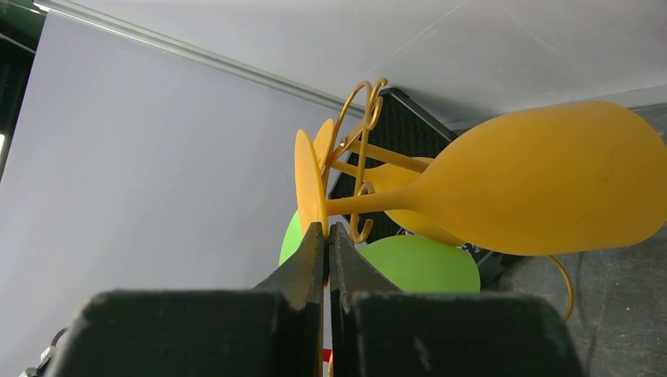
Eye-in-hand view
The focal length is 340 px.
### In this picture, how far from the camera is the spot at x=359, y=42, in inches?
Approximately 21.1 inches.

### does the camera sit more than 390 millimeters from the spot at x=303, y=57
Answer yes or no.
Yes.

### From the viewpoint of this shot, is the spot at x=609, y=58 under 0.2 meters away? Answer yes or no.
No.

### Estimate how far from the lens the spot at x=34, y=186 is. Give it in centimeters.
Depth: 77.4 centimeters.

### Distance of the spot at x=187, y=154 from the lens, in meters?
It's about 0.848 meters away.

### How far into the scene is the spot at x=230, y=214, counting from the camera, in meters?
About 0.888 meters from the camera.

